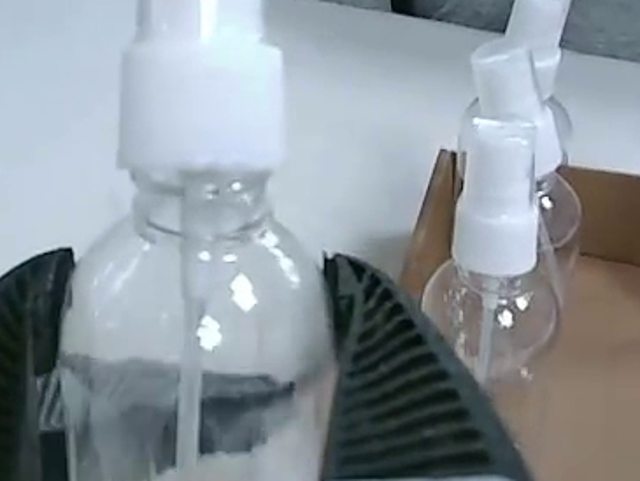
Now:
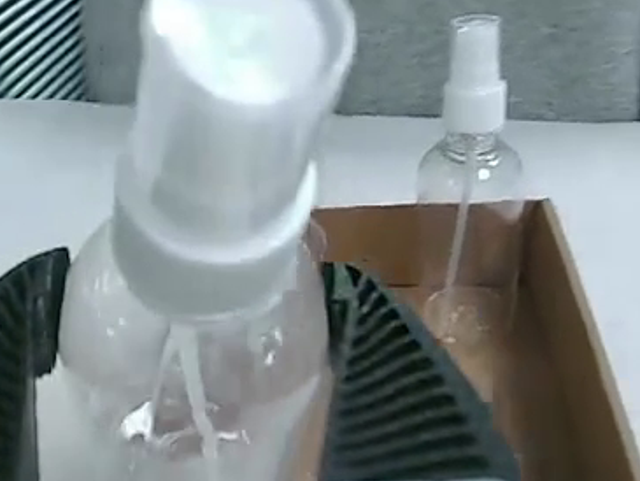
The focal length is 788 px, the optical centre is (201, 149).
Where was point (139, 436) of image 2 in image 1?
hidden
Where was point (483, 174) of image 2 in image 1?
out of view
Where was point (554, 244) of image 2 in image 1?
out of view
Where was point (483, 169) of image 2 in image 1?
out of view
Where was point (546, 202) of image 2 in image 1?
out of view
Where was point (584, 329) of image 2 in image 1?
out of view
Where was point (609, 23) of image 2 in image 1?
out of view
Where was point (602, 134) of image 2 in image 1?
out of view
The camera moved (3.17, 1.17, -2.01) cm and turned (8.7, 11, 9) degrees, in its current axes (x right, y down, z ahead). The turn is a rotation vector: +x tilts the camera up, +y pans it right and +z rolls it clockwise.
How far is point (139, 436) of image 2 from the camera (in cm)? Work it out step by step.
Match in image 1: hidden, so can't triangulate
Depth by eye ≈ 12.5 cm
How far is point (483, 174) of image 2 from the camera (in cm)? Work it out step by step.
Match in image 1: out of view, so can't triangulate
Depth by eye ≈ 30.9 cm
